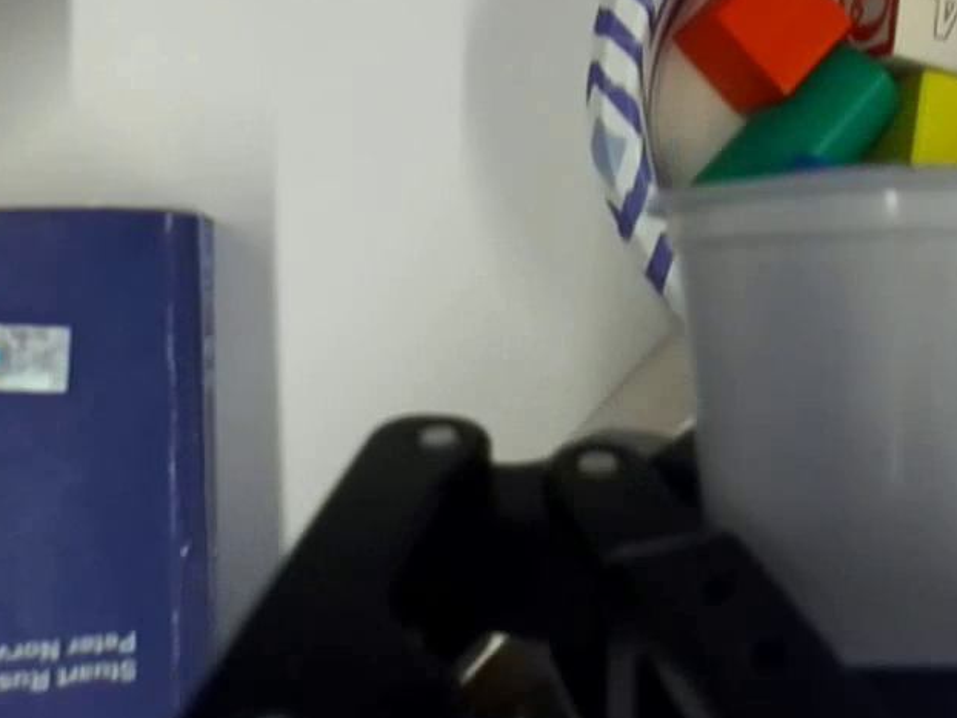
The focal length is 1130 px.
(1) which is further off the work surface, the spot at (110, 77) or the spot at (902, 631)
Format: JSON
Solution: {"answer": "spot at (902, 631)"}
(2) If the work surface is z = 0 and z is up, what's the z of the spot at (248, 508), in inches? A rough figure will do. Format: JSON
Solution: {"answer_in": 0}
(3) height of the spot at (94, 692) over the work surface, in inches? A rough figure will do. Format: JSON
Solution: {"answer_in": 2}
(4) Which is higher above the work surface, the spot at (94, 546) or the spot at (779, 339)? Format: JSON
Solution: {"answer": "spot at (779, 339)"}
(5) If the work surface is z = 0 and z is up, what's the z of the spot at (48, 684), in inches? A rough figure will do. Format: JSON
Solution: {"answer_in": 2}
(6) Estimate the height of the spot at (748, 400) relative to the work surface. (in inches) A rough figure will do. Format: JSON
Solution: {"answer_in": 7}
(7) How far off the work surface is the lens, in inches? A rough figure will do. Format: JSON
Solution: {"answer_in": 12}
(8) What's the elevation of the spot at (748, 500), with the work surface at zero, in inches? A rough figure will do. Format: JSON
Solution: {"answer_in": 7}
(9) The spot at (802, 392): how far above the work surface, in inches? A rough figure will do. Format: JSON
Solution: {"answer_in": 8}
